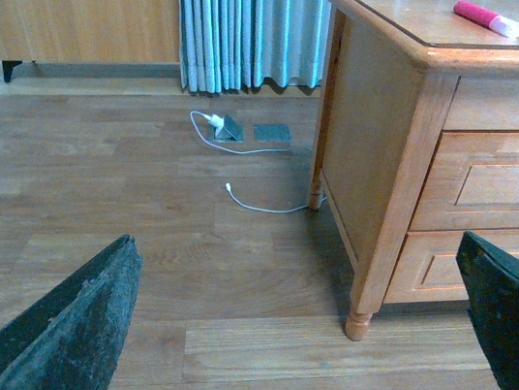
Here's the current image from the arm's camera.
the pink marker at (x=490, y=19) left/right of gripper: Right
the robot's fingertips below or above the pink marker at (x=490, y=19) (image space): Below
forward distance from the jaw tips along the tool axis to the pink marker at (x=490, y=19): 14.7 inches
